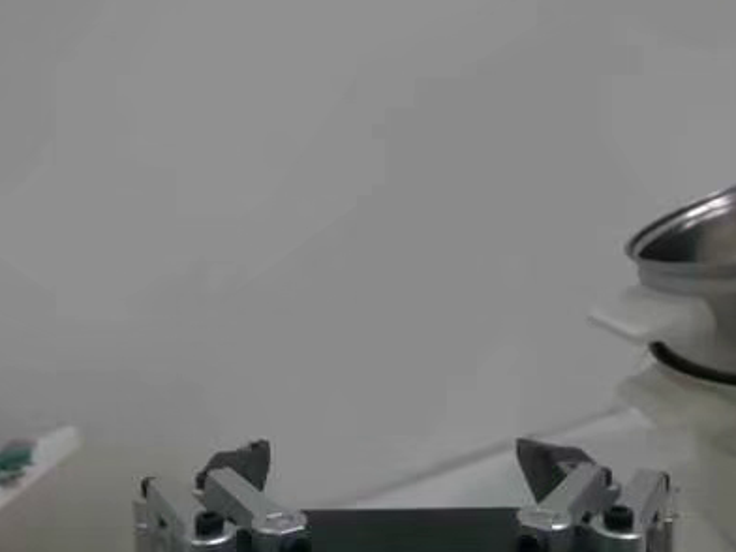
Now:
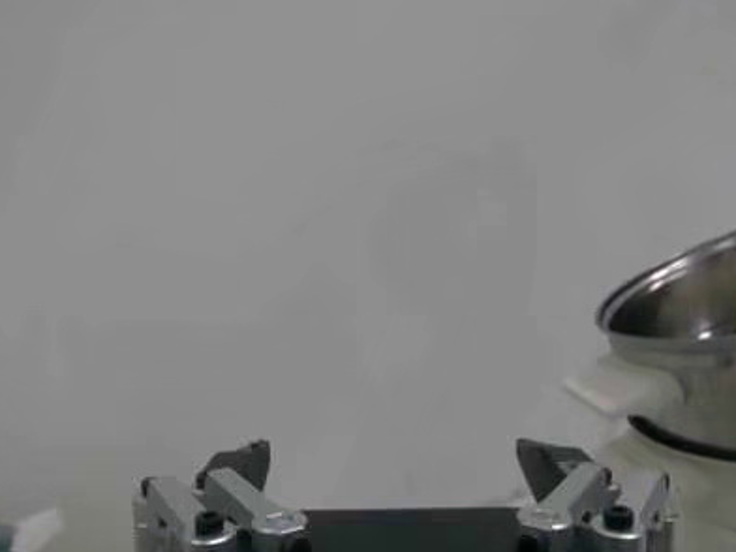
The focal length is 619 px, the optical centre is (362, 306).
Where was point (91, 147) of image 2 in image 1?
[113, 66]
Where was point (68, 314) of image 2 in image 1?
[88, 237]
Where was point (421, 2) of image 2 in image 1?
out of view
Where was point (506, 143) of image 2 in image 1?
[539, 77]
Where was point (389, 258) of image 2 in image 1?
[413, 192]
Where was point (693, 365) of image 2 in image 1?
[726, 290]
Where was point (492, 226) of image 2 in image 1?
[520, 163]
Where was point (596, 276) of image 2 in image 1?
[623, 220]
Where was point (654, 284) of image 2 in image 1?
[689, 222]
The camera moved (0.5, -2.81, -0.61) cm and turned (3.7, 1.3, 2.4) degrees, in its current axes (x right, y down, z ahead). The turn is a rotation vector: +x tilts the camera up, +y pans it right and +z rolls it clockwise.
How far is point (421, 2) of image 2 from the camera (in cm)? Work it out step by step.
Same point in image 1: out of view, so can't triangulate
Depth ≈ 64.9 cm
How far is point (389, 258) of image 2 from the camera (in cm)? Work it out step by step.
Same point in image 1: (413, 192)
Lens distortion: small
Without the rotation = (413, 192) rotated by (-3.7, -1.3, -2.4) degrees = (395, 231)
Parallax in y = 231 - 258 = -27 px
Pixels from centre = 231 - 306 = -75 px
Depth = (focal length * move down - pixels from centre * move ahead) / parallax = (619 * (-2.81) - (-75) * (-0.61)) / (-27) = (-1739.39 - 45.75) / (-27) = -1785.14 / (-27) = 66.1 cm
